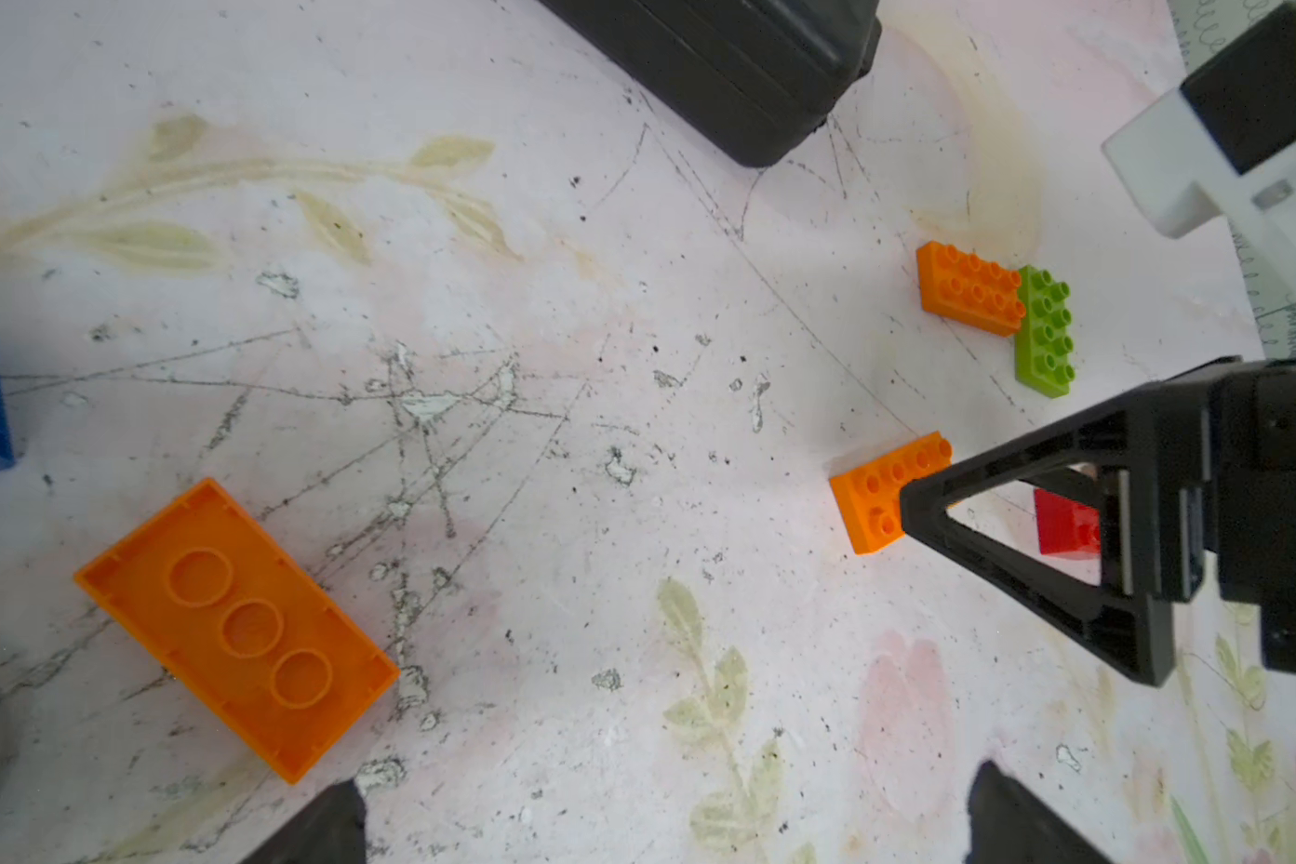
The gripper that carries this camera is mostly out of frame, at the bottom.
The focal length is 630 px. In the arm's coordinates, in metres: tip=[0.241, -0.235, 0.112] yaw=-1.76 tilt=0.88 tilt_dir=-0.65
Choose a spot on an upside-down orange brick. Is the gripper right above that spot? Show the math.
Upside-down orange brick: pixel (235, 628)
Going straight down, the gripper lands at: (508, 748)
Offset right in the image ≈ -0.069 m
Offset up in the image ≈ 0.030 m
Image right, in the arm's axes = (cos(yaw), sin(yaw)) = (cos(-1.76), sin(-1.76)) = (-0.188, -0.982)
Image up, in the arm's axes = (-sin(yaw), cos(yaw)) = (0.982, -0.188)
Move = offset right * image right + offset up * image up = -0.069 * (-0.188, -0.982) + 0.030 * (0.982, -0.188) = (0.042, 0.062) m
Goal = tip + move = (0.241, -0.235) + (0.042, 0.062) = (0.283, -0.173) m
Length of the move = sqrt(0.042^2 + 0.062^2) = 0.075 m
Lined up (within 0.02 m)? 0.075 >= 0.02, so no
